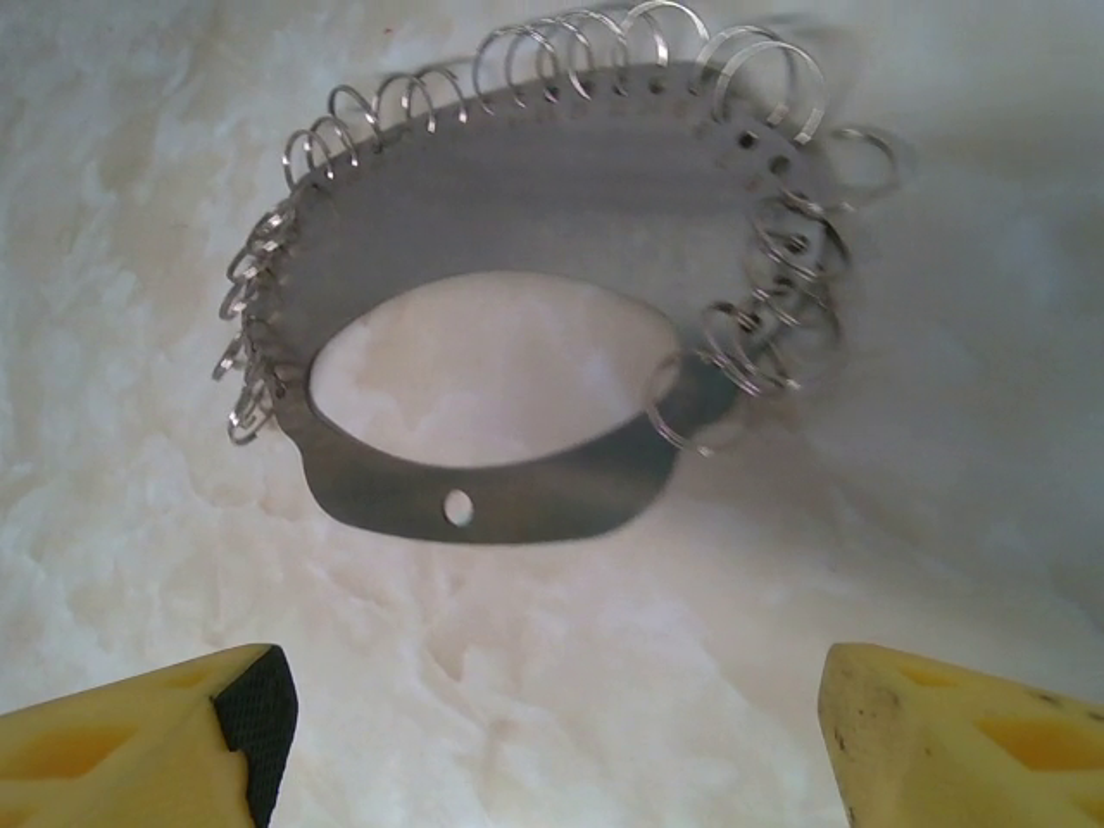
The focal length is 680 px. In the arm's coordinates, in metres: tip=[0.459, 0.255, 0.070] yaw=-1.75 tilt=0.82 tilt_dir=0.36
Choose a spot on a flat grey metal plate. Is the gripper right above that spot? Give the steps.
Flat grey metal plate: at (518, 225)
Spot straight below the gripper: (682, 643)
Error right in the picture ≈ -0.038 m
Error up in the picture ≈ 0.103 m
Picture right, in the arm's axes = (cos(yaw), sin(yaw)) = (cos(-1.75), sin(-1.75)) = (-0.178, -0.984)
Picture up, in the arm's axes = (-sin(yaw), cos(yaw)) = (0.984, -0.178)
Move = error right × picture right + error up × picture up = -0.038 × (-0.178, -0.984) + 0.103 × (0.984, -0.178) = (0.108, 0.019) m
Target = tip + move = (0.459, 0.255) + (0.108, 0.019) = (0.567, 0.274) m
Distance to move = √(0.108² + 0.019²) = 0.110 m
Lined up (within 0.02 m)? 0.110 ≥ 0.02, so no
